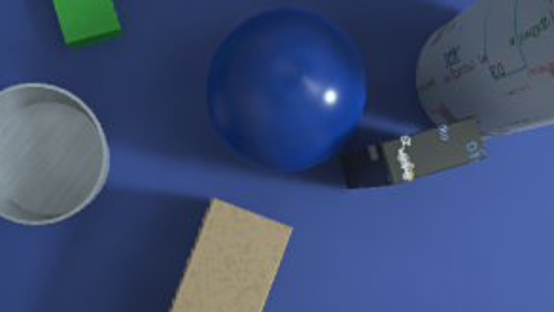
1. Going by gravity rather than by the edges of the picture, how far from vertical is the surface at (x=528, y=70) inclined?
~0 degrees
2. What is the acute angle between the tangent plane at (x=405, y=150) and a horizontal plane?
~0 degrees
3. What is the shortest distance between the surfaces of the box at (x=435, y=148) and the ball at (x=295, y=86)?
~7 mm
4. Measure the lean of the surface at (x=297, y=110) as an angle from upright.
~67 degrees
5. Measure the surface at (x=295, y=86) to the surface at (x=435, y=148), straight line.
~64 mm
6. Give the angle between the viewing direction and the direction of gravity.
~10 degrees
